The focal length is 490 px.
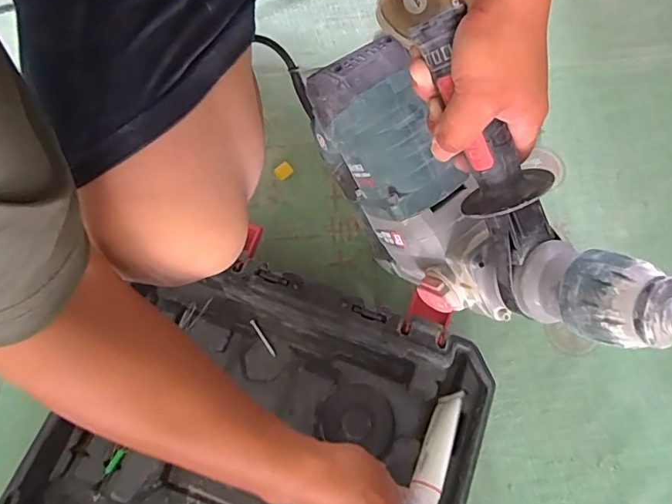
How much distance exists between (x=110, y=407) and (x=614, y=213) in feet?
2.016

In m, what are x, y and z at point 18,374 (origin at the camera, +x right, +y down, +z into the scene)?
(-0.162, 0.062, 0.268)

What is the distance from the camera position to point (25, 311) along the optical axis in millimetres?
250

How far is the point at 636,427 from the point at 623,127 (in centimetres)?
38.5

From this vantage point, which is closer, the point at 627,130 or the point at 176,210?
the point at 176,210

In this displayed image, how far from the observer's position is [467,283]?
0.387m

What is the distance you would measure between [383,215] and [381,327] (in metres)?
0.147

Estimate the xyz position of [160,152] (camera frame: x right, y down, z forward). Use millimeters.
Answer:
(-109, -63, 311)

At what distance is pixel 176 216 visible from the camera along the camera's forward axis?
0.314 meters

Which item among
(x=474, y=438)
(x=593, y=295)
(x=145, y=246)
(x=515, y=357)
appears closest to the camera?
(x=593, y=295)

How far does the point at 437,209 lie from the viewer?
404mm

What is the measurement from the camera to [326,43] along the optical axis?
696 millimetres

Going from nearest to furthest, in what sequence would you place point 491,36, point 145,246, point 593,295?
point 491,36 < point 593,295 < point 145,246

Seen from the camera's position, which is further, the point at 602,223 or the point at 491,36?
the point at 602,223

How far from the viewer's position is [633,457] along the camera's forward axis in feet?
1.757

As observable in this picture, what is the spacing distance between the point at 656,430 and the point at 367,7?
67.2cm

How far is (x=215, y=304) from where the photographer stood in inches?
23.24

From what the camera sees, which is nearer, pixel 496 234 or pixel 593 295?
pixel 593 295

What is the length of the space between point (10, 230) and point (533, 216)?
30.1 cm

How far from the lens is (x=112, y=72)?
313mm

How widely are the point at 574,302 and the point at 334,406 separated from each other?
12.91 inches

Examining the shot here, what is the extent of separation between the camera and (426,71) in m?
0.305

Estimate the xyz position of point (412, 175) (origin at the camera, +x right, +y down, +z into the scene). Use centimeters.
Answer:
(6.4, -6.4, 39.6)
